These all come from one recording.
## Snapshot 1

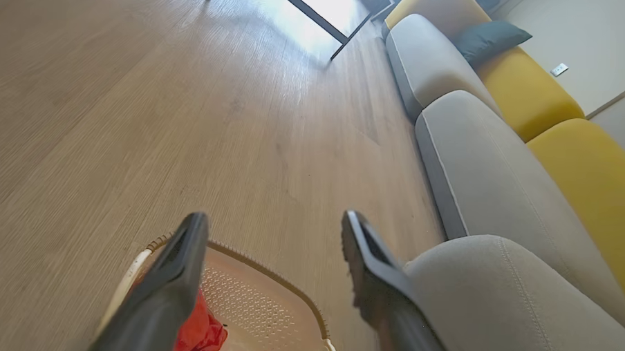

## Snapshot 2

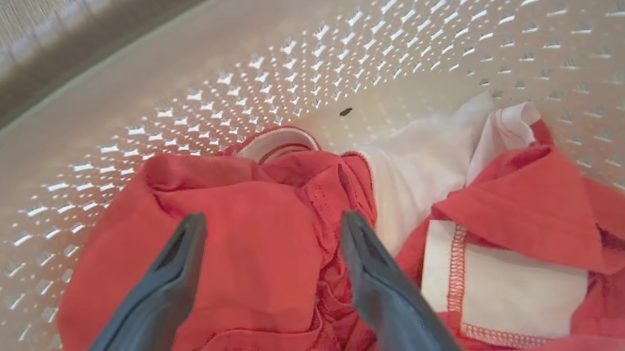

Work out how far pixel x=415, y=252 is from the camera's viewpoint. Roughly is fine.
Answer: 0.18 m
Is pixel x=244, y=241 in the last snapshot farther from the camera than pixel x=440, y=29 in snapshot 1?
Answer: no
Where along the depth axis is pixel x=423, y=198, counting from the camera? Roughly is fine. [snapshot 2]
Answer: 0.20 m
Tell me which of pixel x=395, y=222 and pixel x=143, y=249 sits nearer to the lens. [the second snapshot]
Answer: pixel x=143, y=249
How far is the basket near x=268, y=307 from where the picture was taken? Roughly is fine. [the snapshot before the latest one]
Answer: 0.53 m
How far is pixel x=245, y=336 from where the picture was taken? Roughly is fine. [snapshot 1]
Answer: 0.55 m
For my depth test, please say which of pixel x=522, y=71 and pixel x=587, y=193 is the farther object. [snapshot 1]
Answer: pixel x=522, y=71
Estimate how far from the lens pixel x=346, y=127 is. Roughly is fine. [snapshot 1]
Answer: 1.39 m
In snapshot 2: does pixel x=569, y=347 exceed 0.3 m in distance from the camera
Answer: no
